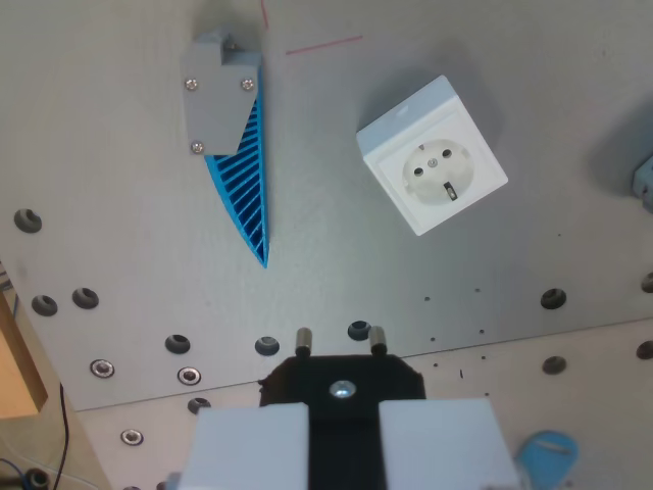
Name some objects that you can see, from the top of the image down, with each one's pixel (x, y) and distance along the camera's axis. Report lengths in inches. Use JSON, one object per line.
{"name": "white power socket", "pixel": [427, 152], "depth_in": 13.9}
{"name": "blue plastic object", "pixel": [239, 179], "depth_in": 14.5}
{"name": "wooden block", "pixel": [22, 390], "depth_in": 19.0}
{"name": "blue plastic object", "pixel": [547, 457], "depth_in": 20.5}

